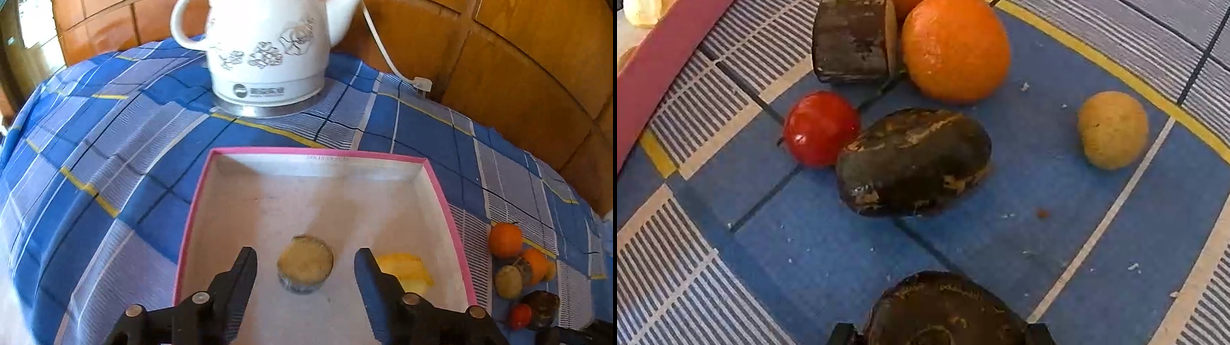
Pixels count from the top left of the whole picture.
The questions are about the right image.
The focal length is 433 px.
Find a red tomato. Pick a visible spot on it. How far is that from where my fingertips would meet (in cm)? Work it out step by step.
Where the fingertips would meet: pixel (943, 338), depth ≈ 12.9 cm
Red tomato: pixel (821, 127), depth ≈ 13.5 cm
Ahead = object depth - fingertip depth = 13.5 - 12.9 = 0.6 cm
Right of the fingertips ≈ -4.0 cm
Down from the fingertips ≈ -6.7 cm
Straight-line distance = √(ahead² + right² + down²) = √(0.6² + (-4.0)² + (-6.7)²) = 7.8 cm
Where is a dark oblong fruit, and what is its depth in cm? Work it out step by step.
Pixel: (914, 162)
Edges: (836, 175), (992, 145)
Size in the image = √((992 - 836)² + (175 - 145)²) = 159 px
Real size ≈ 4.4 cm
Depth = focal length · real size / size in the image = 433 · 4.4 / 159 = 12.0 cm
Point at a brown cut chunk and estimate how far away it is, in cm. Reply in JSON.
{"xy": [854, 38], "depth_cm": 13.9}
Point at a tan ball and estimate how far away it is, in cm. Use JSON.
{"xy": [1112, 129], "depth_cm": 13.6}
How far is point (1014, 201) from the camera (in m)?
0.145
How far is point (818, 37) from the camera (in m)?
0.139
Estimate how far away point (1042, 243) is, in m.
0.139
